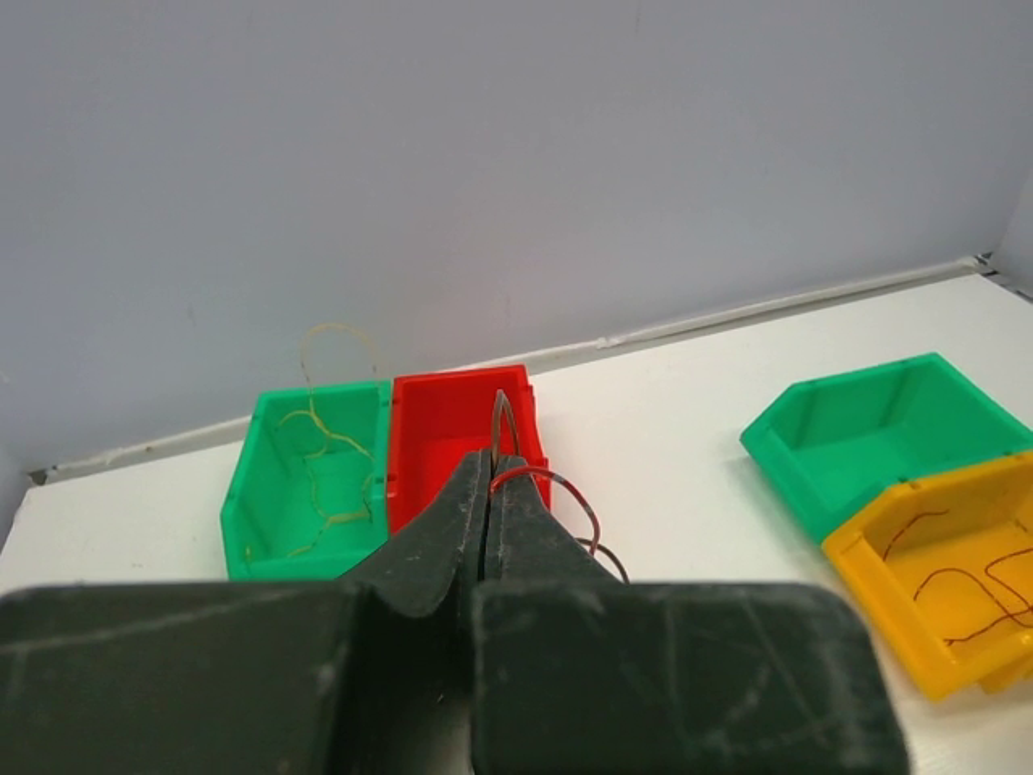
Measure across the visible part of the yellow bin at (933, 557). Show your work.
Actual size ~ 13.1 cm
Edge pixels: (921, 478), (973, 681)
Apparent size = sqrt((973 - 921)**2 + (681 - 478)**2) = 210 px
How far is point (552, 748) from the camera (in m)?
0.029
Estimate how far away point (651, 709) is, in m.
0.030
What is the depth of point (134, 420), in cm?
63.8
